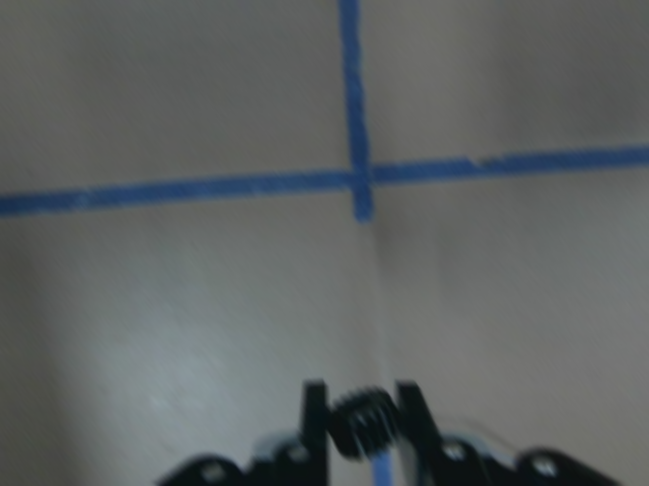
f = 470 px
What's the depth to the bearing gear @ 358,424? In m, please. 0.131
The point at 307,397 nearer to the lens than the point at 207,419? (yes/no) Yes.
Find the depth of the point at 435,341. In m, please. 0.243
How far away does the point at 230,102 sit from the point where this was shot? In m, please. 0.231
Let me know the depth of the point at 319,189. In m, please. 0.235
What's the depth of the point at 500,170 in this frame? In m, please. 0.235
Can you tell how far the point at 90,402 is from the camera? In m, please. 0.246
